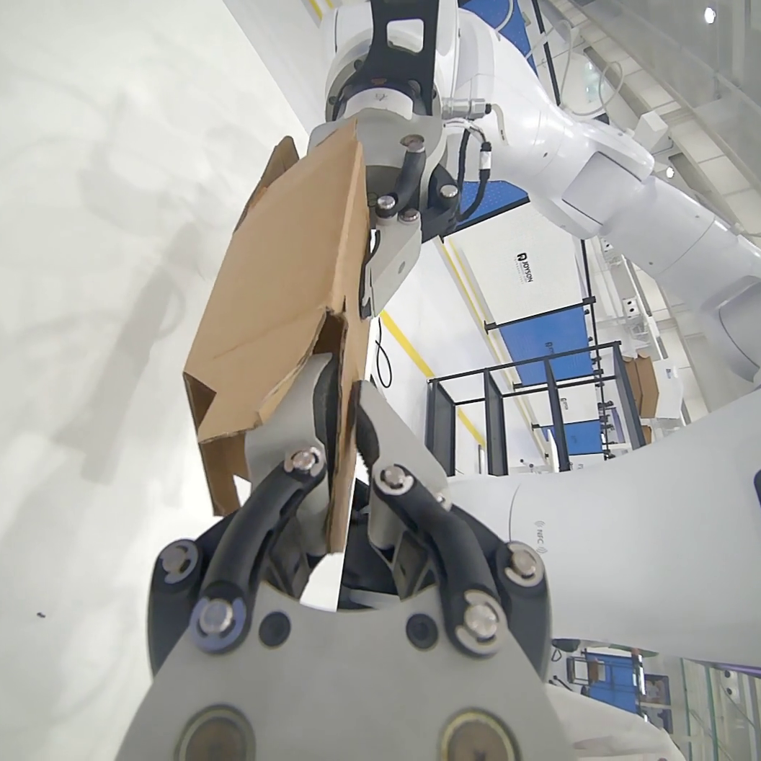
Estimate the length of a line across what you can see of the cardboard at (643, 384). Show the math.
True size: about 29.5 cm
Endpoints: (638, 356), (650, 418)
Size in pixels = sqrt((650 - 638)^2 + (418 - 356)^2) = 63 px
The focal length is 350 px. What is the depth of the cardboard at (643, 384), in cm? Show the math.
Distance = focal length * true size / size in pixels = 350 * 29.5 / 63 = 163.9 cm
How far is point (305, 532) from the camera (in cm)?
8.8
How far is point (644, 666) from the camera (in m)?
3.615
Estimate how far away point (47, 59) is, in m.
0.213
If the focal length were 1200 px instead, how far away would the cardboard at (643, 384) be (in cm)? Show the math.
Distance = focal length * true size / size in pixels = 1200 * 29.5 / 63 = 561.9 cm
